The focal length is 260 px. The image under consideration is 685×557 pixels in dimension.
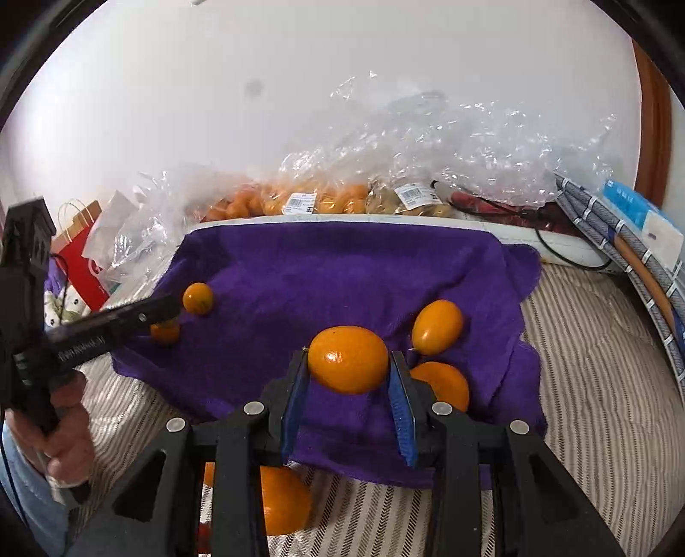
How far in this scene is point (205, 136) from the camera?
40.0cm

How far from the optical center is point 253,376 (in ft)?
0.590

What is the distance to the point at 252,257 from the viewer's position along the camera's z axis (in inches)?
11.79

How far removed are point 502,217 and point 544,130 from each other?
0.570 feet

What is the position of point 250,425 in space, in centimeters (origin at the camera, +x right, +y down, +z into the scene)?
(-2.9, 4.1, 6.9)

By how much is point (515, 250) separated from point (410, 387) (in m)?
0.192

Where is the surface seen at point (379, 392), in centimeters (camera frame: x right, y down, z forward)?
(2.0, 6.2, 15.5)

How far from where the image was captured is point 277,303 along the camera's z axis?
23.7cm

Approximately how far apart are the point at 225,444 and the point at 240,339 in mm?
159

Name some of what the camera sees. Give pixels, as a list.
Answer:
- blue-white packet [642,214]
- red paper bag [81,262]
- folded plaid cloth [621,244]

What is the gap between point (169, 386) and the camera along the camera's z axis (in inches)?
5.67

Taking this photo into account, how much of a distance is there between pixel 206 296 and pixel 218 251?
9.2 cm

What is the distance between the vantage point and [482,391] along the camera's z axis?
0.130m

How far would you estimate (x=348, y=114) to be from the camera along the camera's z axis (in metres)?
0.338

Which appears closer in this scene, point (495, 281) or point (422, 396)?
point (422, 396)

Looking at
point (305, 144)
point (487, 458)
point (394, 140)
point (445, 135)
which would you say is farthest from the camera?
point (305, 144)

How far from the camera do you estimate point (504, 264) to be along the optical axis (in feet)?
0.617

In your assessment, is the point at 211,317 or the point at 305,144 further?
the point at 305,144
